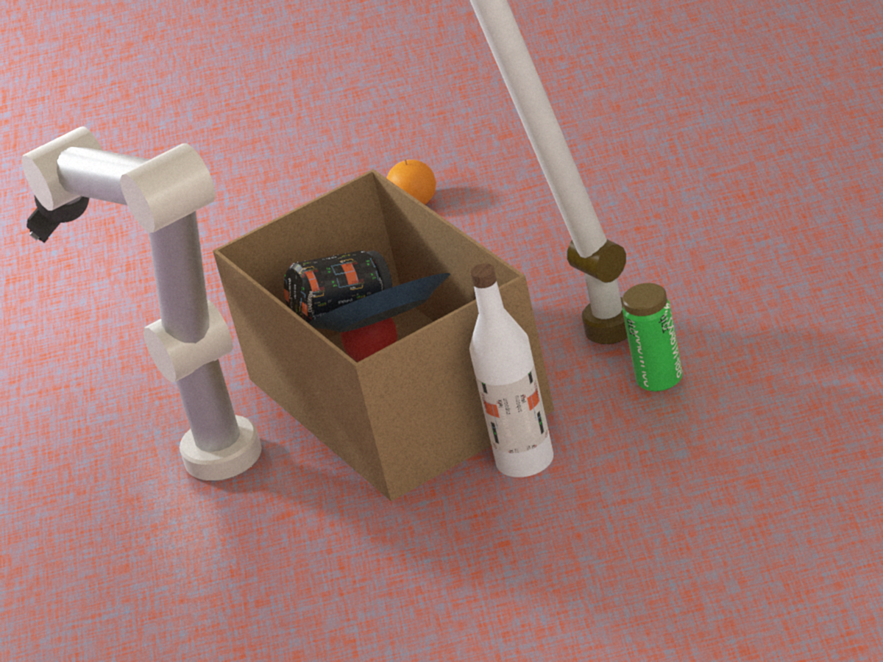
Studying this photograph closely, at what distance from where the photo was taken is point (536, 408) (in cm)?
367.9

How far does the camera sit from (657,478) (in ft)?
12.03

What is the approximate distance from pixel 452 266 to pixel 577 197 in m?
0.21

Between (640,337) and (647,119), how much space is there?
0.70m

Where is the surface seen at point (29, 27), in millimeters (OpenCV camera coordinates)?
(-714, -526, 5008)

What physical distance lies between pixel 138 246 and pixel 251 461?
0.63 m

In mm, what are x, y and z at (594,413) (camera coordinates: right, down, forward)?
(202, 109, 3801)

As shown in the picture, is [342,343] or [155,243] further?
[342,343]

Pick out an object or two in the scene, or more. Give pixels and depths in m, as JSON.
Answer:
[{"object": "plate", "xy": [380, 305], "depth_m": 3.757}]

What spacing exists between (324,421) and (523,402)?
30.5 centimetres

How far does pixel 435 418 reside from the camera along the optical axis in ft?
12.19

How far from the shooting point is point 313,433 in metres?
3.88

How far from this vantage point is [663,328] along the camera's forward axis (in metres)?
3.75

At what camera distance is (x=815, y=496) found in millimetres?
3578

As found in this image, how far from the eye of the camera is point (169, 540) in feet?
12.33

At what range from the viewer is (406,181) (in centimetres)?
425.0

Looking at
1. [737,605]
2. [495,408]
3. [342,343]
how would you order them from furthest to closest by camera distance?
[342,343]
[495,408]
[737,605]

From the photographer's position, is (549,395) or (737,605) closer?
(737,605)
